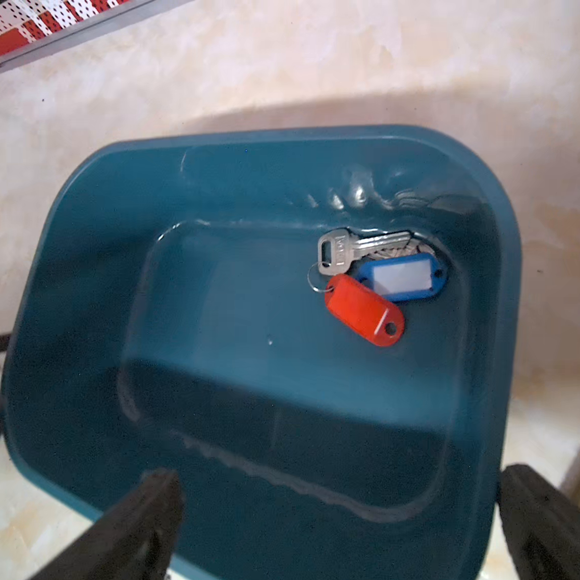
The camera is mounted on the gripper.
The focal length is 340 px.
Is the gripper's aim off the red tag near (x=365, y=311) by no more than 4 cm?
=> Yes
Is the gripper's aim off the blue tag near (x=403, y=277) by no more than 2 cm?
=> No
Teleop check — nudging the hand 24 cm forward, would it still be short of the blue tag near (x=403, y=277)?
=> No
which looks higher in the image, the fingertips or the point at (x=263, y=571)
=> The fingertips
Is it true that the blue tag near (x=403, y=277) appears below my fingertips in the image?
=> No
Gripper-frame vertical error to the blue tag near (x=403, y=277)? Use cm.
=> 2.1 cm up
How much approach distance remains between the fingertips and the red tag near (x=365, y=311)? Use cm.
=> 9.1 cm
